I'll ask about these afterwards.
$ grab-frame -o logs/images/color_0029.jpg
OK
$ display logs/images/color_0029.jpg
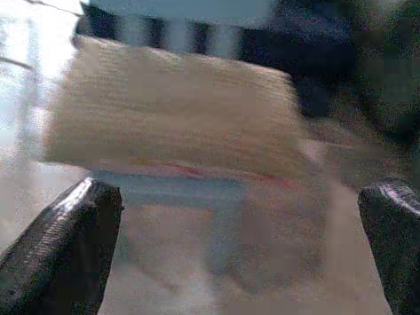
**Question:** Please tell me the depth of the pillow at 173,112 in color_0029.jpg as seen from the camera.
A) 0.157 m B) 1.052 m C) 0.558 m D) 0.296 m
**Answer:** C

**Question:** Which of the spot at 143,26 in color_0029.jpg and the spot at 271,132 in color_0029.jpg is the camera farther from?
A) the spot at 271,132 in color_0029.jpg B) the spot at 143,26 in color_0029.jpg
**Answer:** B

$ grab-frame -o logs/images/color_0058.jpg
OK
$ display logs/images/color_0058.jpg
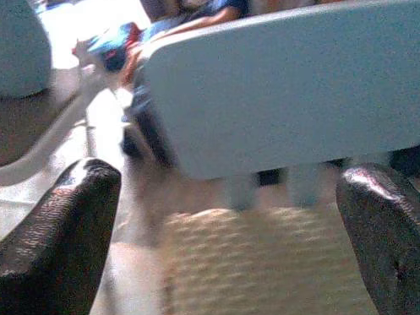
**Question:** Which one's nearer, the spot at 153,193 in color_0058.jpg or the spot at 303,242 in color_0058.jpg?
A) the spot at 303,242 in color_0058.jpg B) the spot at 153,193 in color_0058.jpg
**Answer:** A

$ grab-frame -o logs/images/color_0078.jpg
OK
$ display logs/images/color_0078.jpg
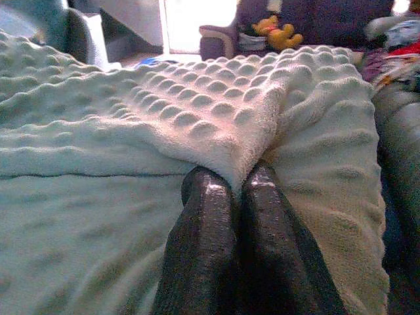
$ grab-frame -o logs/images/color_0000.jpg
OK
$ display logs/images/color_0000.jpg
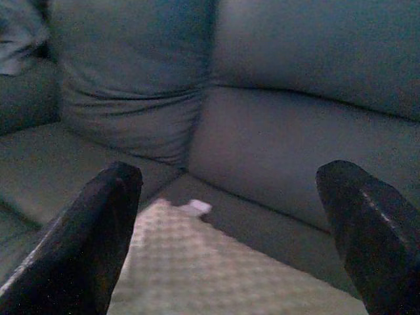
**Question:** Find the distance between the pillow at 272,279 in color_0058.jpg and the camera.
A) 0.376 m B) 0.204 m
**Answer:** A

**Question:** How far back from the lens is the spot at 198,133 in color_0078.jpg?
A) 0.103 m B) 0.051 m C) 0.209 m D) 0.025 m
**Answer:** A

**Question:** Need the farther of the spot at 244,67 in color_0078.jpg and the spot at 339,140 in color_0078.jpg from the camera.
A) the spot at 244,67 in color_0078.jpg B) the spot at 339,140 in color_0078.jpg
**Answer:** A

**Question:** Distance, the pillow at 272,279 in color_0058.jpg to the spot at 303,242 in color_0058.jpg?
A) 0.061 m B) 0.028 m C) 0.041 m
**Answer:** A

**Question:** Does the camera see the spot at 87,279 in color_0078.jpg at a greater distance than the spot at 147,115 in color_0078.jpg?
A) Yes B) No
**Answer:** B

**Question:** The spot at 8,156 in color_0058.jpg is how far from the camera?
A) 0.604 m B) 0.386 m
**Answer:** A

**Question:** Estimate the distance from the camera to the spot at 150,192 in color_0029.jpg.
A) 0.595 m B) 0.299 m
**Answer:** A

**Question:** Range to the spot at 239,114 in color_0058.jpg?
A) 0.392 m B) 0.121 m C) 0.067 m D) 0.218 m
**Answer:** A

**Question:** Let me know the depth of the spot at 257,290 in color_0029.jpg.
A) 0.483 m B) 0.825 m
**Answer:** B

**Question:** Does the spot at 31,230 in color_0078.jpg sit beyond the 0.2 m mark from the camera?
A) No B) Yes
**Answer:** A

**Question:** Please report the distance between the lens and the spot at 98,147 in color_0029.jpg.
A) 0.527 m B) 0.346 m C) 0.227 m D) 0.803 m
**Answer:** A

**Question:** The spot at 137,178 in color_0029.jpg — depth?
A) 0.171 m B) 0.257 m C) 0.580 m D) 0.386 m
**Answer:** C

